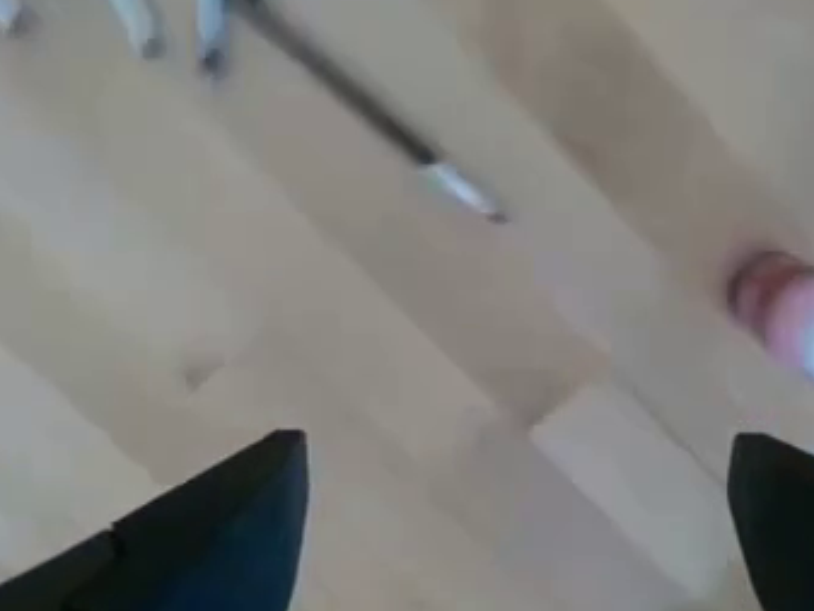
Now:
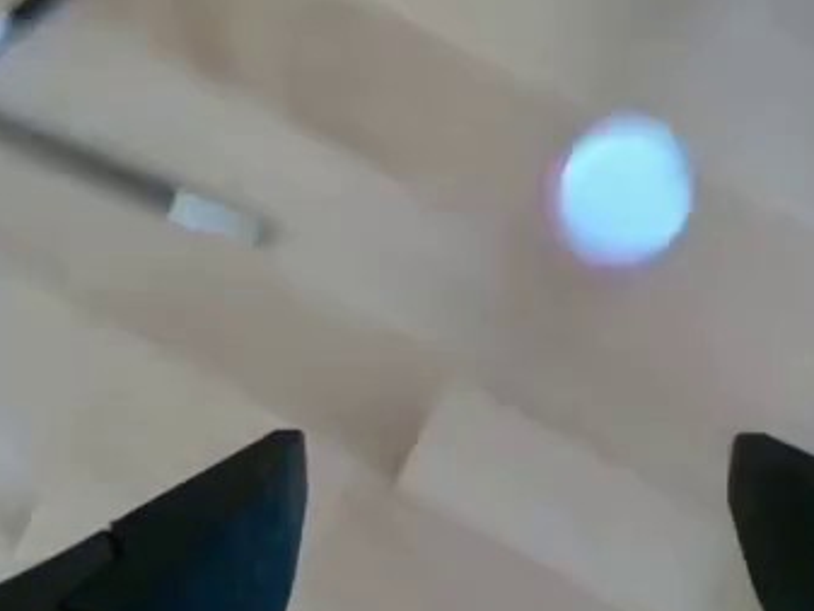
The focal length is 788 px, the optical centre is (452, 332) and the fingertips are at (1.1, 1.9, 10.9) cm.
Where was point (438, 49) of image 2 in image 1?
[687, 116]
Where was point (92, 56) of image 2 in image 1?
[394, 11]
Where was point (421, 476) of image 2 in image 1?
[548, 437]
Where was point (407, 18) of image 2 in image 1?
[672, 80]
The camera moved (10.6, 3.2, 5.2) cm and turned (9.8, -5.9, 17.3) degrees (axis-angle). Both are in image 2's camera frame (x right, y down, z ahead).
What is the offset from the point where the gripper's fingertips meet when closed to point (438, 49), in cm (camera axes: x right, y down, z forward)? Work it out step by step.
Match in image 1: (687, 116)
Lens distortion: small
With the camera's turn undone = (687, 116) rotated by (-9.8, 5.9, -17.3) degrees = (711, 178)
Shift in x = 711 - 438 = 273 px
Pixels from centre = 711 - 452 = 259 px
Depth = (focal length · move right - pixels from centre · move ahead) / shift = (788 · 10.6 - 259 · 5.2) / 273 = (8352.8 - 1346.8) / 273 = 7006 / 273 = 25.7 cm
Right of the camera = (x - centre x) · depth / focal length = (438 - 452) · 25.7 / 788 = -0.5 cm
Down from the camera = (y - centre y) · depth / focal length = (49 - 332) · 25.7 / 788 = -9.2 cm
From the fingertips = (right, down, depth) - fingertips = (-0.5, -9.2, 25.7) - (1.1, 1.9, 10.9) = (-1.6, -11.1, 14.8) cm
Between the fingers? no
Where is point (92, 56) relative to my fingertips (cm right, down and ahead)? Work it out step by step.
Match in image 1: (394, 11)
Lens distortion: small
With the camera's turn undone = (394, 11) rotated by (-9.8, 5.9, -17.3) degrees = (407, 177)
Shift in x = 407 - 92 = 315 px
Pixels from centre = 407 - 452 = -45 px
Depth = (focal length · move right - pixels from centre · move ahead) / shift = (788 · 10.6 - (-45) · 5.2) / 315 = (8352.8 - (-234)) / 315 = 8586.8 / 315 = 27.3 cm
Right of the camera = (x - centre x) · depth / focal length = (92 - 452) · 27.3 / 788 = -12.5 cm
Down from the camera = (y - centre y) · depth / focal length = (56 - 332) · 27.3 / 788 = -9.6 cm
From the fingertips = (right, down, depth) - fingertips = (-12.5, -9.6, 27.3) - (1.1, 1.9, 10.9) = (-13.6, -11.5, 16.4) cm
Between the fingers? no
